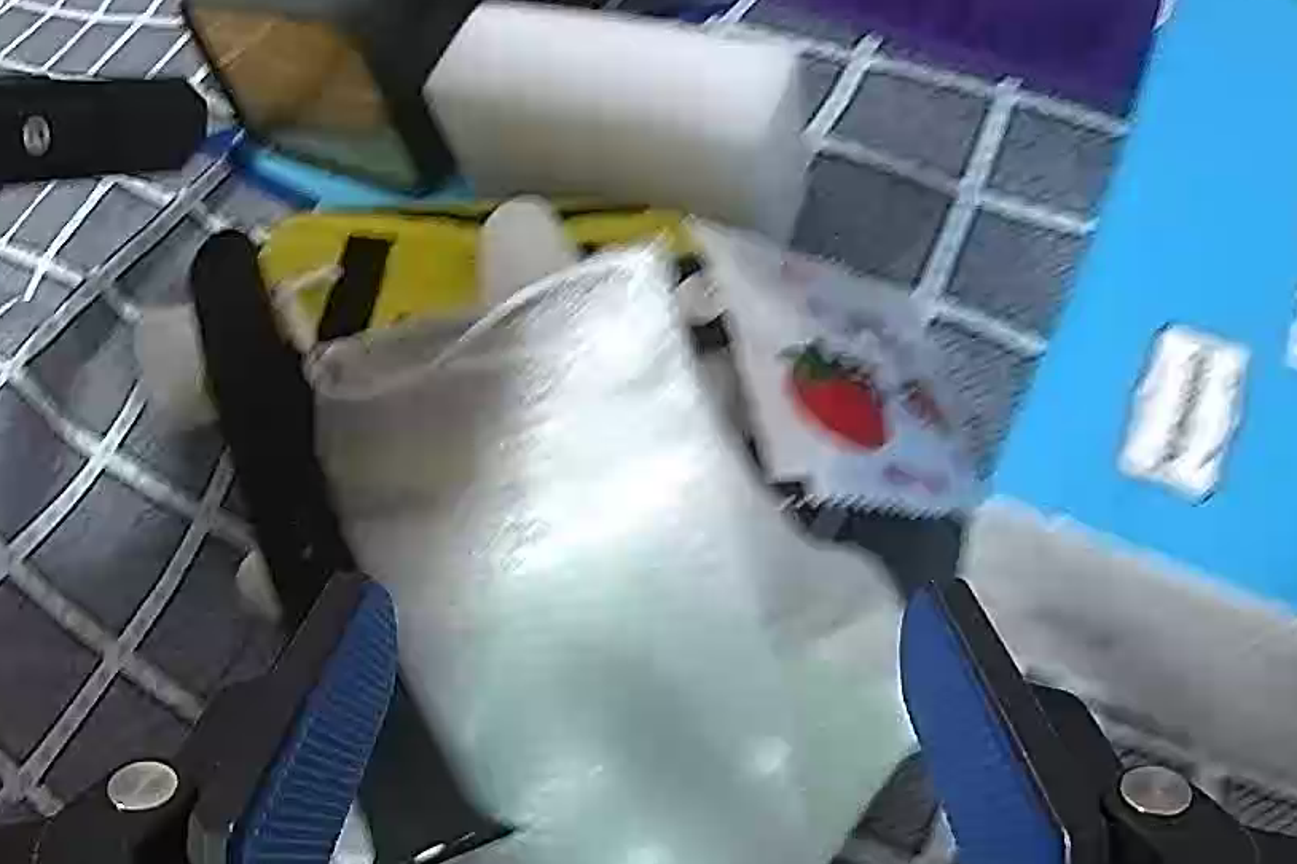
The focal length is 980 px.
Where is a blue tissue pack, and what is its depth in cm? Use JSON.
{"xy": [1243, 526], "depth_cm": 11.5}
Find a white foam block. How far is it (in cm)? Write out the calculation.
Position in the image: (552, 102)
Edges: (606, 198), (634, 18)
Apparent size = √((634 − 606)² + (198 − 18)²) = 182 px
Actual size ≈ 4.1 cm
Depth = focal length × actual size / apparent size = 980 × 4.1 / 182 = 22.1 cm
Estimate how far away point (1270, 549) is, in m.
0.113
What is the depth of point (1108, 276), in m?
0.147
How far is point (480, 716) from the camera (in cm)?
14.0
